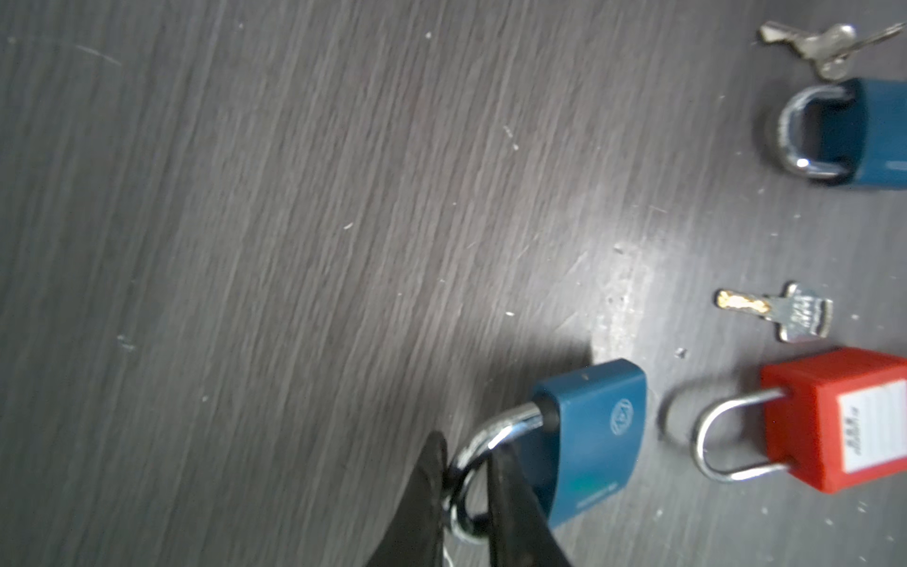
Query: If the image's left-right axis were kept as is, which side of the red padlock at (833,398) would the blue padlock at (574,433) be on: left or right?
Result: left
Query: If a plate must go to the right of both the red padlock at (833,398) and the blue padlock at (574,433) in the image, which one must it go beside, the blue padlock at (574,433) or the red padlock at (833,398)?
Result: the red padlock
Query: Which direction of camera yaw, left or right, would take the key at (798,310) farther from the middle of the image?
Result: left
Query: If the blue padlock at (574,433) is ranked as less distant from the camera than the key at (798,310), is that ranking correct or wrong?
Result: correct
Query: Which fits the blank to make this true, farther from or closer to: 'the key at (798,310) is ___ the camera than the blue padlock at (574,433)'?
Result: farther from
